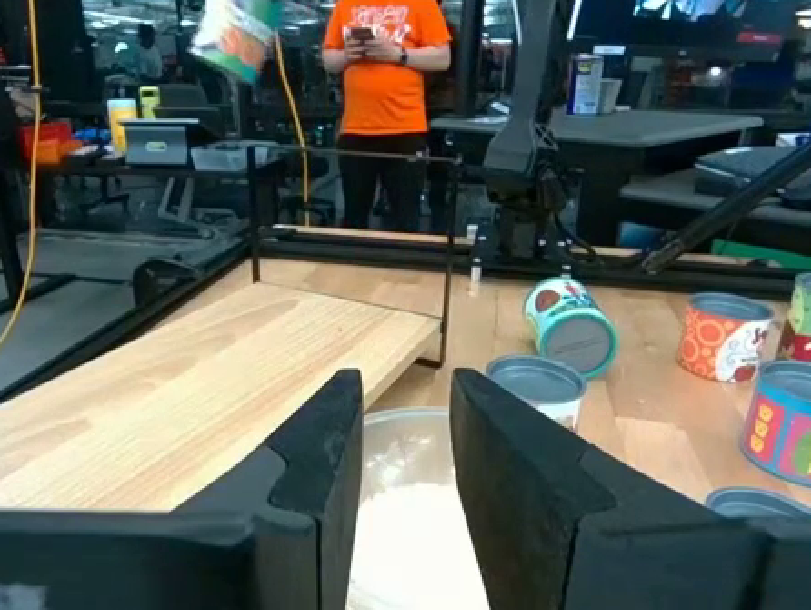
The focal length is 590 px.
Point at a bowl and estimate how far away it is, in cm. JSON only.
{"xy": [413, 561], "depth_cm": 29.5}
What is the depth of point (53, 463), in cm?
31.7
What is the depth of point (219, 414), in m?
0.362
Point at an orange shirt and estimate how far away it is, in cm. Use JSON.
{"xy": [402, 15], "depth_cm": 222.8}
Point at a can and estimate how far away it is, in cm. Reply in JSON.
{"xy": [575, 335], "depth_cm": 48.1}
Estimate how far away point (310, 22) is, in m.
3.289
